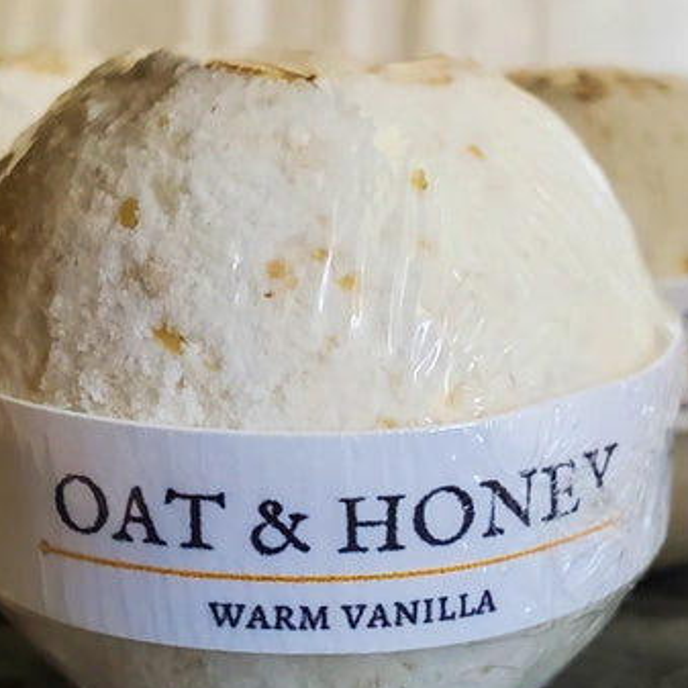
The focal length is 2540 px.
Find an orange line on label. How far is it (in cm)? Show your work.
Pixel: (319, 574)
Opposite edges: (41, 554), (617, 521)
Size in the image = sqrt((617 - 41)^2 + (554 - 521)^2) = 577 px
True size: about 5.0 cm
Distance = focal length * true size / size in the image = 2540 * 5.0 / 577 = 22.0 cm
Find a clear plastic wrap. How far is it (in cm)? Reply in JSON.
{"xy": [299, 403], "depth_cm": 22.0}
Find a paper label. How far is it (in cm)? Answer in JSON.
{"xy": [301, 515], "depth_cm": 22.0}
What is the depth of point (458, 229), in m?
0.227
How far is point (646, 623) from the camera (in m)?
0.293
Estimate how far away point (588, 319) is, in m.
0.234
